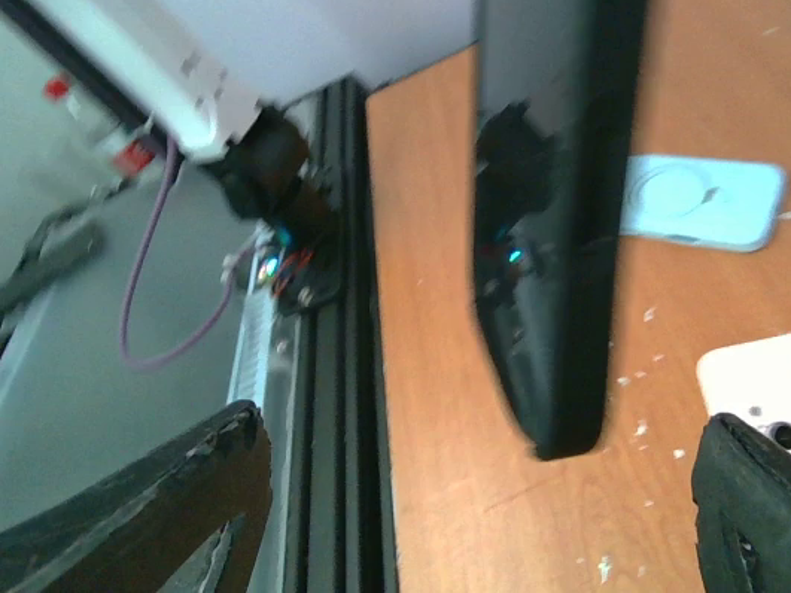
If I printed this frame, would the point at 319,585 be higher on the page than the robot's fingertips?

no

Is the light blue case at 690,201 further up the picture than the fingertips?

yes

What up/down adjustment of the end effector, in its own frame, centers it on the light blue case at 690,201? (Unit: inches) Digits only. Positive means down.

4.2

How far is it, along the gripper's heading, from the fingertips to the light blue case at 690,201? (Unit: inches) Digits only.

12.8

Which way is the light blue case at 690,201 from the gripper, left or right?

right

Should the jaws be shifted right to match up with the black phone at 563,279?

yes

